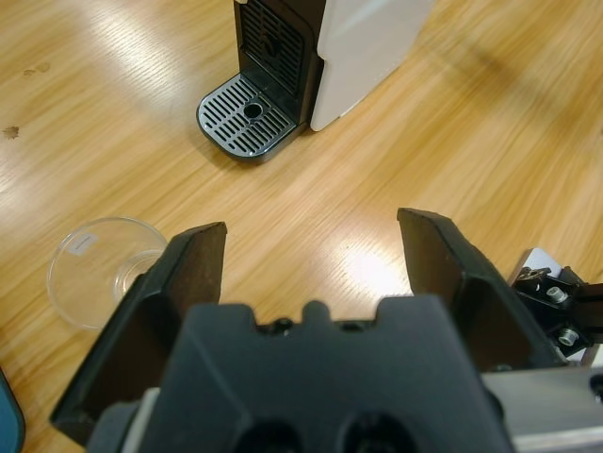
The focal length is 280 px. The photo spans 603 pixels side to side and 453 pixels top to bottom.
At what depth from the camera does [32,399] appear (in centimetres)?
21.4

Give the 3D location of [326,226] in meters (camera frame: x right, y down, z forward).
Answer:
(0.020, -0.019, 0.294)

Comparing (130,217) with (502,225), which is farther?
(502,225)

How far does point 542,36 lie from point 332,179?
47.0 centimetres

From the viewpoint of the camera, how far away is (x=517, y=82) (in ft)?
1.318

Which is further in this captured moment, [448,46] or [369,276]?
[448,46]

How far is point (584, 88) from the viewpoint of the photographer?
42.9 centimetres

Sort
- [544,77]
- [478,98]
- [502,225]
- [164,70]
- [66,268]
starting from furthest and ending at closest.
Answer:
[544,77]
[478,98]
[502,225]
[164,70]
[66,268]

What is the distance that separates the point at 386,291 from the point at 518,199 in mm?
217

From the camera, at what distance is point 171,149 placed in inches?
11.29

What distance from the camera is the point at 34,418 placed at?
0.691 feet

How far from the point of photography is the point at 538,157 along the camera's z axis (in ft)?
1.217

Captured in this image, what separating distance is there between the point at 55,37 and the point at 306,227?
13.86 inches

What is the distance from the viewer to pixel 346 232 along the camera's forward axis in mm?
296

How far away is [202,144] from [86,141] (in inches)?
4.33

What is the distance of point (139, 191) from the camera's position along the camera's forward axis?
27.0 cm

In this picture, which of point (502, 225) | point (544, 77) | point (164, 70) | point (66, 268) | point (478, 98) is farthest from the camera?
point (544, 77)

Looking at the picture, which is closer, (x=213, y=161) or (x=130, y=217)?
(x=130, y=217)

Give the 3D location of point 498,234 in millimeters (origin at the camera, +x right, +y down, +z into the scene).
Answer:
(225, -12, 329)

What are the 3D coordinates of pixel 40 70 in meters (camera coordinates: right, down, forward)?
(-0.284, -0.185, 0.284)

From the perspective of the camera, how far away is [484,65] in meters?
0.398

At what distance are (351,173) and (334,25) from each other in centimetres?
14.7

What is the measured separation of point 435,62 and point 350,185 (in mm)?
235
